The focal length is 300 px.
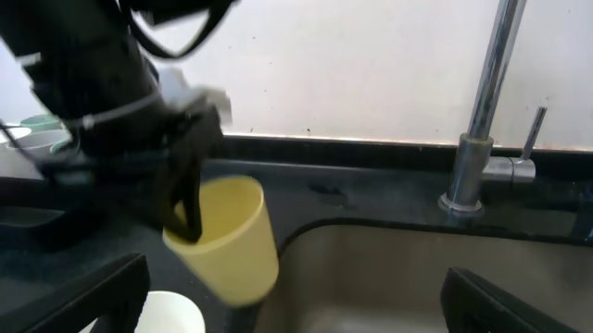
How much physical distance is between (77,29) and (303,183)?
14.24 inches

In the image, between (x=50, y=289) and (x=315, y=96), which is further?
(x=315, y=96)

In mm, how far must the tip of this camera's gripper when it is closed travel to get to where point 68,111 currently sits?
147

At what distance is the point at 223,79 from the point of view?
502 millimetres

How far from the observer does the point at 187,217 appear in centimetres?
23.3

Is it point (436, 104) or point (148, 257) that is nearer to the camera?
point (148, 257)

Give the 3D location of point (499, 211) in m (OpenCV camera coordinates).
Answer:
(0.269, 0.055, 0.395)

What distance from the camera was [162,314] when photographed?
187 millimetres

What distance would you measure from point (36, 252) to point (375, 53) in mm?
506

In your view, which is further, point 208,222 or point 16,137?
point 16,137

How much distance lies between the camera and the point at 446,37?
41.6cm

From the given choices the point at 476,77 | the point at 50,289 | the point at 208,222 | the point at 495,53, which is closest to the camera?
the point at 208,222

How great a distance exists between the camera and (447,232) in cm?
36.7

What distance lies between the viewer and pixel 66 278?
31.7cm

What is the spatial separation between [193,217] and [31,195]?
0.352m

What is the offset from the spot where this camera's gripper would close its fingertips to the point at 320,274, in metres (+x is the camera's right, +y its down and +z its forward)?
(0.026, 0.074, 0.217)

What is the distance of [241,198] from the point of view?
25.7 cm

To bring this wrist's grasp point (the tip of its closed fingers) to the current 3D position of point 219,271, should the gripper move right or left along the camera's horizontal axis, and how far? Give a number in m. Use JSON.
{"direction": "left", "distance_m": 0.056}

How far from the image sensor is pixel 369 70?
1.490 ft

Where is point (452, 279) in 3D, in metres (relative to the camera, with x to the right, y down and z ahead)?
(0.049, 0.034, 0.093)

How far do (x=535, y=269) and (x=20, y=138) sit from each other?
0.689 metres

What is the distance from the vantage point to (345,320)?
0.268m

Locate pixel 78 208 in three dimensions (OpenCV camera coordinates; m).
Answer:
(-0.262, 0.047, 0.364)

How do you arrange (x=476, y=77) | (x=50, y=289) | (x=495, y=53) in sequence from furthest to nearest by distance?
(x=476, y=77) → (x=495, y=53) → (x=50, y=289)

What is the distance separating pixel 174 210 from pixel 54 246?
250 millimetres

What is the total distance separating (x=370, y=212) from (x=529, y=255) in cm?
17.7

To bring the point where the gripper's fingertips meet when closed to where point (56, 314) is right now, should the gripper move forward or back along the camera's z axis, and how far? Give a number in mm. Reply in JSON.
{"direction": "back", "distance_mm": 35}
